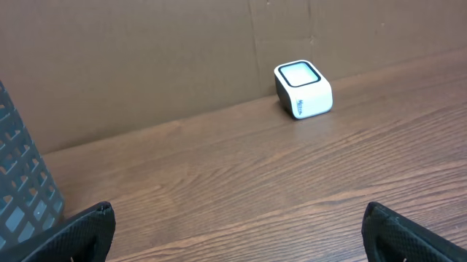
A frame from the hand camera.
Which way must you shift to be aligned with the large grey plastic basket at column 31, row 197: left or right?
Answer:
left
camera to the large grey plastic basket distance pls
I need it in cm. Leave out the unit.
Answer:
24.6
